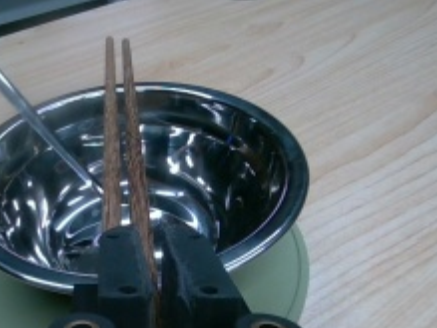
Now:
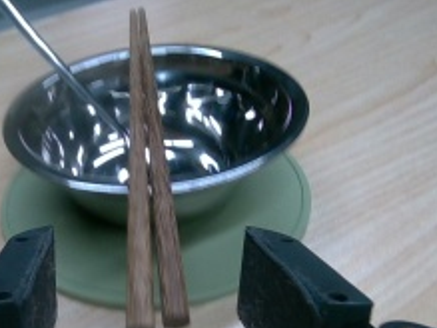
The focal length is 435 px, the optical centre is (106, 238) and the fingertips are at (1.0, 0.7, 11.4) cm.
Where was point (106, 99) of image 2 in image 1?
[78, 145]
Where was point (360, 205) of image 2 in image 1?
[364, 273]
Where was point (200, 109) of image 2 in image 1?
[186, 157]
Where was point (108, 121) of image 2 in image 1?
[79, 172]
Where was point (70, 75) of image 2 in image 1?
[38, 119]
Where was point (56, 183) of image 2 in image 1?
[9, 276]
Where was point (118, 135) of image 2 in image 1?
[91, 187]
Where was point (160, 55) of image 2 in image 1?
[143, 93]
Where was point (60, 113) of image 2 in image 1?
[23, 166]
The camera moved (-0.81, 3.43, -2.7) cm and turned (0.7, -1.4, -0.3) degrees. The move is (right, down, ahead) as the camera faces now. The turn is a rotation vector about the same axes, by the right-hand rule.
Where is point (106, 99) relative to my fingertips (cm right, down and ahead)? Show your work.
In image 1: (78, 145)
Lens distortion: small
With the camera's turn undone = (78, 145) rotated by (-0.7, 1.4, 0.3) degrees = (89, 151)
Disparity in y = 151 - 99 = 52 px
Pixels from centre = 151 - 238 = -87 px
Depth = (focal length * move down - pixels from centre * move ahead) / disparity = (435 * 3.43 - (-87) * (-2.7)) / 52 = (1492.05 - 234.9) / 52 = 1257.15 / 52 = 24.2 cm
Right of the camera = (x - centre x) * depth / focal length = (106 - 106) * 24.2 / 435 = 0.0 cm
Down from the camera = (y - centre y) * depth / focal length = (99 - 238) * 24.2 / 435 = -7.7 cm
Offset = (right, down, depth) - fingertips = (0.0, -7.7, 24.2) - (1.0, 0.7, 11.4) = (-1.0, -8.4, 12.8) cm
Would closing now pinch that exact spot? no
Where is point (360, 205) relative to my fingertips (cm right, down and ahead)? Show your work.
In image 1: (364, 273)
Lens distortion: small
With the camera's turn undone = (364, 273) rotated by (-0.7, 1.4, 0.3) degrees = (379, 280)
Disparity in y = 280 - 205 = 75 px
Pixels from centre = 280 - 238 = 42 px
Depth = (focal length * move down - pixels from centre * move ahead) / disparity = (435 * 3.43 - 42 * (-2.7)) / 75 = (1492.05 - (-113.4)) / 75 = 1605.45 / 75 = 21.4 cm
Right of the camera ~ 12.7 cm
Down from the camera ~ -1.7 cm
Offset = (right, down, depth) - fingertips = (12.7, -1.7, 21.4) - (1.0, 0.7, 11.4) = (11.7, -2.4, 10.0) cm
Would closing now pinch that exact spot? no
